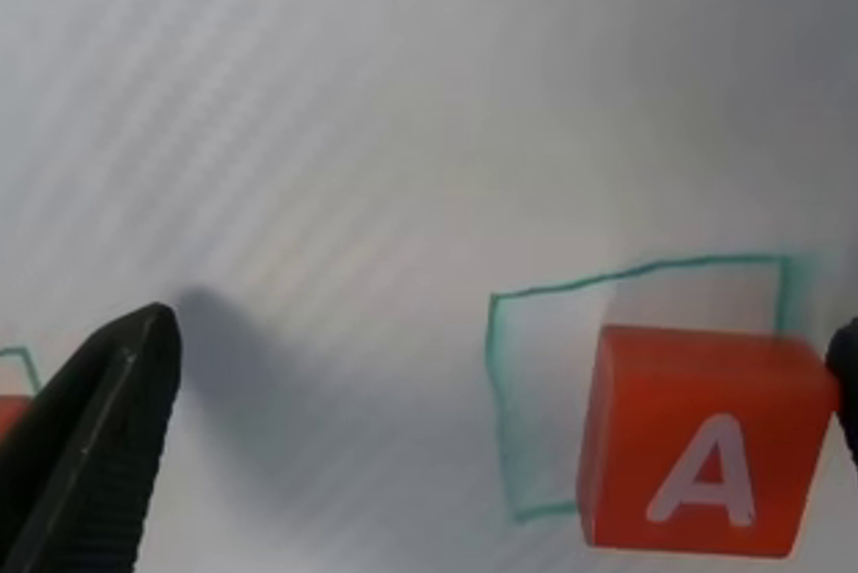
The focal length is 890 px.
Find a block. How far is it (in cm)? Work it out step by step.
Position in the image: (714, 401)
Endpoints: (700, 551), (715, 332)
Size in pixels = sqrt((715 - 700)^2 + (551 - 332)^2) = 220 px
Physical size ≈ 3.1 cm
Distance = focal length * physical size / size in pixels = 890 * 3.1 / 220 = 12.5 cm
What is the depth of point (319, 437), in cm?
13.9
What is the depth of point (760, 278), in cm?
12.5
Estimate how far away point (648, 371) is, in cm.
11.9
